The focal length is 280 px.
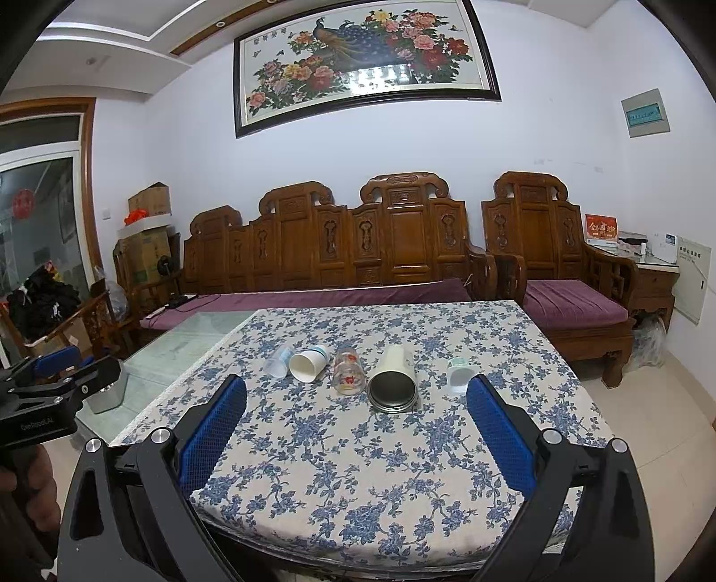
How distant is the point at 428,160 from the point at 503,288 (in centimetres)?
90.2

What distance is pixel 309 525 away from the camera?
0.884ft

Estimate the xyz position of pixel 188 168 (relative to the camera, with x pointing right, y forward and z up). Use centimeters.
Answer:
(-140.3, 179.2, 111.8)

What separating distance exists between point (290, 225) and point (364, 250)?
0.523 metres

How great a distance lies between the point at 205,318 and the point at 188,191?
1466mm

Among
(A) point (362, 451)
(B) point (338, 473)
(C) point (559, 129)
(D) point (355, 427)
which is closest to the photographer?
(B) point (338, 473)

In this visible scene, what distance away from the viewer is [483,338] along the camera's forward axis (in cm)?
68.1

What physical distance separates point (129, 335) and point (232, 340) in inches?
61.12

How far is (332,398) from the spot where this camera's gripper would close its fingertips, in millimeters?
440

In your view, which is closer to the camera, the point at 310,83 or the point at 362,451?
the point at 362,451

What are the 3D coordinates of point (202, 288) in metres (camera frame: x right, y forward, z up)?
(-1.215, 1.941, 0.110)

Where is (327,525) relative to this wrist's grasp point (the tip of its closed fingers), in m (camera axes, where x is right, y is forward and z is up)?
(-0.038, 0.140, -0.253)

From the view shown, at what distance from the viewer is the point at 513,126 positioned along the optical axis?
125.1cm

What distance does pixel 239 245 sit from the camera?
182.6 centimetres

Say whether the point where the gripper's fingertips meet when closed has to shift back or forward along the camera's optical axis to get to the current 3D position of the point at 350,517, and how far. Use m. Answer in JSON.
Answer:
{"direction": "forward", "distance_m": 0.151}

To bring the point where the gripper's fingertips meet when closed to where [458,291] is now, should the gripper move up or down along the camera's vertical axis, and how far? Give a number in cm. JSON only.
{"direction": "up", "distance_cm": 9.1}

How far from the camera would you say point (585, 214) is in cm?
125.5

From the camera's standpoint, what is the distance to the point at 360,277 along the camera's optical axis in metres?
1.648

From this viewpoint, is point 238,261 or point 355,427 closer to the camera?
point 355,427

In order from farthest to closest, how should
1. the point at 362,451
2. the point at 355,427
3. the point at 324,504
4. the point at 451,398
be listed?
the point at 451,398
the point at 355,427
the point at 362,451
the point at 324,504

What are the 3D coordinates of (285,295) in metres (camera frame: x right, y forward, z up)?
(-0.427, 1.619, 0.038)

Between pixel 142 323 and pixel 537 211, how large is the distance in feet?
8.620

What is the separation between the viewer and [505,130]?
1275 mm

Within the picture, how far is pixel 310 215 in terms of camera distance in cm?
167.7

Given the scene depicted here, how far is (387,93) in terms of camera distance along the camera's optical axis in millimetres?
1354

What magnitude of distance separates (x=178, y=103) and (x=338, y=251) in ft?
6.927
